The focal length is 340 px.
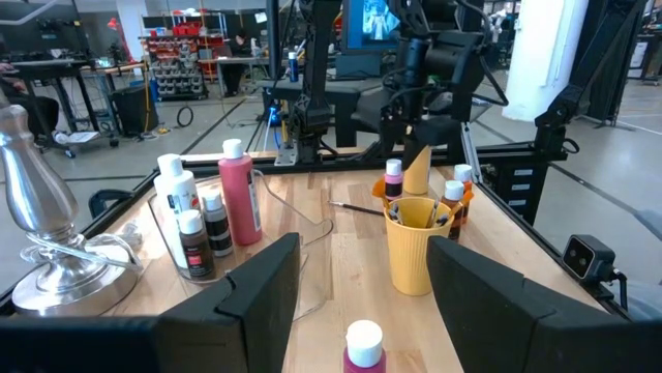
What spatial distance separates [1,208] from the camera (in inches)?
91.49

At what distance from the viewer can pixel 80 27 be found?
3.453m

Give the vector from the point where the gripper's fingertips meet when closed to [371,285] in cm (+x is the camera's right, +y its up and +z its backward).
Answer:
(4.2, -11.3, -35.2)

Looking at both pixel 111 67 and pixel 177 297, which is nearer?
pixel 177 297

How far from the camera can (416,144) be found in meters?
0.543

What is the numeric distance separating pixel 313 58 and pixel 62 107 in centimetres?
416.7

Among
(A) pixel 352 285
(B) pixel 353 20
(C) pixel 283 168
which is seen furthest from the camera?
(B) pixel 353 20

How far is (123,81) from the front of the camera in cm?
411.0

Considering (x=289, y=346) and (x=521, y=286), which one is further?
(x=289, y=346)

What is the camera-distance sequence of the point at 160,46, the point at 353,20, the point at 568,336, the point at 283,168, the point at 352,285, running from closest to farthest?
the point at 568,336
the point at 352,285
the point at 283,168
the point at 353,20
the point at 160,46

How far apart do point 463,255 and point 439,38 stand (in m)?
0.430

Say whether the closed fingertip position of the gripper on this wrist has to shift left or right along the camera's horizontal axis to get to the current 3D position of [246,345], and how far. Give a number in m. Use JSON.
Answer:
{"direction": "left", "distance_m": 0.026}

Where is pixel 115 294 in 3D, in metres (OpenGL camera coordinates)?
(-0.293, -0.141, -0.445)

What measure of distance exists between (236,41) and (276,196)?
462.1cm

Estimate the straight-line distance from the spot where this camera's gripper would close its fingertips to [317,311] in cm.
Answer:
34.1

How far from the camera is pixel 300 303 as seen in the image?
17.13 inches

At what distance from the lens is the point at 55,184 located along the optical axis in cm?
39.7

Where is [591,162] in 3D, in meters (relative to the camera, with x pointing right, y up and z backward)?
(2.243, 0.240, -2.891)

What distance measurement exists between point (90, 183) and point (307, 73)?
2.807 meters

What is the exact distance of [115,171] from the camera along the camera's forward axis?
9.664 feet

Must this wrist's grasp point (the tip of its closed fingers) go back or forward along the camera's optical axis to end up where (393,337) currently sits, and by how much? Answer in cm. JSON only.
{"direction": "forward", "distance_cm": 27.3}

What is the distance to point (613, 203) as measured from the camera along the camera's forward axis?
2229 millimetres

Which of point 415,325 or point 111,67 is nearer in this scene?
point 415,325

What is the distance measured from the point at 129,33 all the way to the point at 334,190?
5087 mm

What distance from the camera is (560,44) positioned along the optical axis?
10.179ft

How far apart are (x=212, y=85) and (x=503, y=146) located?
16.329 ft

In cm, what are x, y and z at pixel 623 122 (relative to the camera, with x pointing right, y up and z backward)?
(335.8, 77.5, -384.6)
